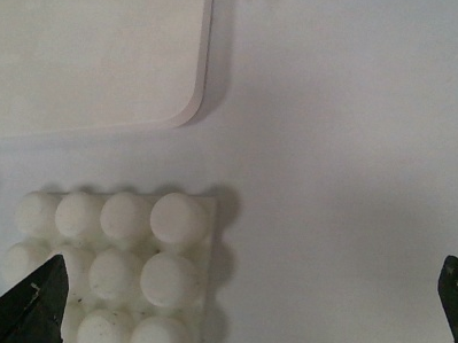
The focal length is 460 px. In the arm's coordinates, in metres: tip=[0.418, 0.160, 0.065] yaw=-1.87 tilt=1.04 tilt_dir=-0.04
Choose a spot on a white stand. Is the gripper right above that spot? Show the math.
White stand: at (98, 53)
Spot straight below the gripper: (334, 331)
Offset right in the picture ≈ -0.131 m
Offset up in the picture ≈ 0.176 m
Picture right, in the arm's axes = (cos(yaw), sin(yaw)) = (cos(-1.87), sin(-1.87)) = (-0.295, -0.956)
Picture up, in the arm's axes = (-sin(yaw), cos(yaw)) = (0.956, -0.295)
Move = offset right × picture right + offset up × picture up = -0.131 × (-0.295, -0.956) + 0.176 × (0.956, -0.295) = (0.207, 0.073) m
New position = tip + move = (0.418, 0.160) + (0.207, 0.073) = (0.625, 0.233) m
Distance to move = √(0.207² + 0.073²) = 0.219 m
Lined up (within 0.02 m)? 0.219 ≥ 0.02, so no
